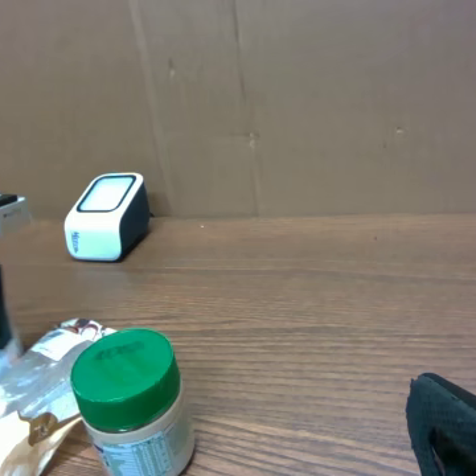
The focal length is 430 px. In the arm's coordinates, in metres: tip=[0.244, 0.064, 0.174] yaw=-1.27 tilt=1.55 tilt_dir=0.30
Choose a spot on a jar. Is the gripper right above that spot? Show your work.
Jar: pixel (126, 377)
Spot straight below the gripper: below the picture
Gap right in the picture ≈ -0.063 m
Gap up in the picture ≈ 0.122 m
Picture right, in the arm's axes = (cos(yaw), sin(yaw)) = (cos(-1.27), sin(-1.27)) = (0.296, -0.955)
Picture up, in the arm's axes = (-sin(yaw), cos(yaw)) = (0.955, 0.296)
Move = gap right × picture right + gap up × picture up = -0.063 × (0.296, -0.955) + 0.122 × (0.955, 0.296) = (0.098, 0.096) m
Target = tip + move = (0.244, 0.064) + (0.098, 0.096) = (0.342, 0.160) m
Length of the move = √(0.098² + 0.096²) = 0.137 m
Lined up (within 0.02 m)? 0.137 ≥ 0.02, so no
